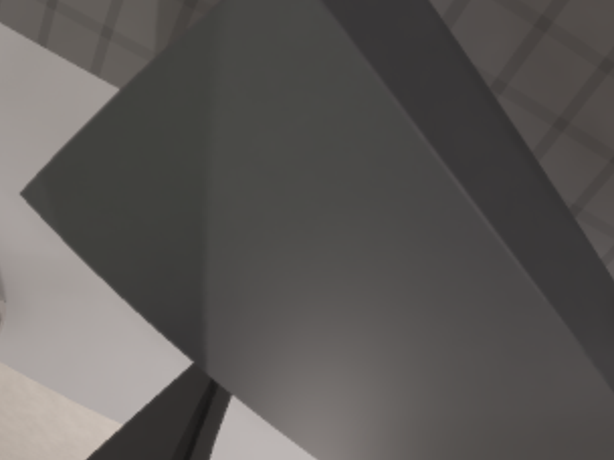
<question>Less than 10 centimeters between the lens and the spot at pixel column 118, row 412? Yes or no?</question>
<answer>no</answer>
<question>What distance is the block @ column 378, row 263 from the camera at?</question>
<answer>8 centimeters</answer>
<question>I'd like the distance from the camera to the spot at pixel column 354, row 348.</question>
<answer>9 centimeters</answer>
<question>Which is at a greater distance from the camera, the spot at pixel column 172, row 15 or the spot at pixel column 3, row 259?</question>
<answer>the spot at pixel column 3, row 259</answer>
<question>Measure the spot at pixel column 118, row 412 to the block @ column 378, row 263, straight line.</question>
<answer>16 centimeters</answer>
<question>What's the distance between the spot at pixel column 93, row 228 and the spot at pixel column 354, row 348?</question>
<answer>4 centimeters</answer>
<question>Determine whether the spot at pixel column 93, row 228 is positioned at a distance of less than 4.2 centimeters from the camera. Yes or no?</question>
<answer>no</answer>
